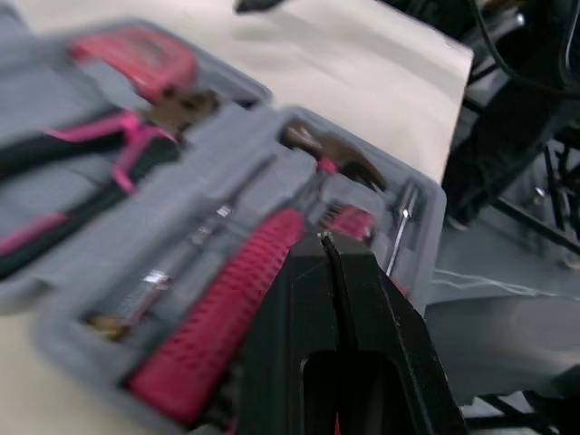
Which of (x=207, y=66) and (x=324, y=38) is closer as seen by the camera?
(x=207, y=66)

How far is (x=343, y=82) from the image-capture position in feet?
1.15

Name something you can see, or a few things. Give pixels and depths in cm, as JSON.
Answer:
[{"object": "pink handle", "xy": [227, 291], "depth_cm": 13.8}]

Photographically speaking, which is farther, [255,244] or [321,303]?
[255,244]

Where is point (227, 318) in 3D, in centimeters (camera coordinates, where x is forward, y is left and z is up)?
(13.1, 2.4, -3.7)

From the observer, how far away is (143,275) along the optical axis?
132 mm

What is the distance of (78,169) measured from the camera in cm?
15.4

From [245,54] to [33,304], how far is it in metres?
0.26

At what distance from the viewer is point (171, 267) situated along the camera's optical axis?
0.14 meters

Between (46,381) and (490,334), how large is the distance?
0.35 meters

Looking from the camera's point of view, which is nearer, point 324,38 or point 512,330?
point 512,330

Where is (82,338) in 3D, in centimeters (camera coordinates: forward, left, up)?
(11.1, 6.6, -3.8)

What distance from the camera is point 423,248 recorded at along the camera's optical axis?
0.21 metres

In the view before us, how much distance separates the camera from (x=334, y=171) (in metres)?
0.22

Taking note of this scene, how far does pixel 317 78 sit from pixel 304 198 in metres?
0.18

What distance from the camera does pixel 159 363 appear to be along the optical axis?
11.3 cm

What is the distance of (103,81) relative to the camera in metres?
0.20

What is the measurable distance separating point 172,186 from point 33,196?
0.177 ft
